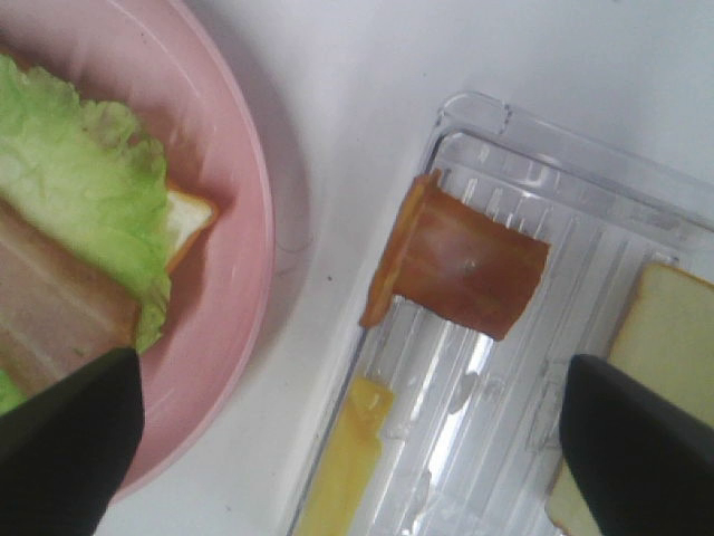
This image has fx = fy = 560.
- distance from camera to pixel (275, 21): 8 inches
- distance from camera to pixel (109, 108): 7 inches
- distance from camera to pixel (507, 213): 9 inches
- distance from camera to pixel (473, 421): 9 inches
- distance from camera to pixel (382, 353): 9 inches
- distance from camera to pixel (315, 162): 8 inches
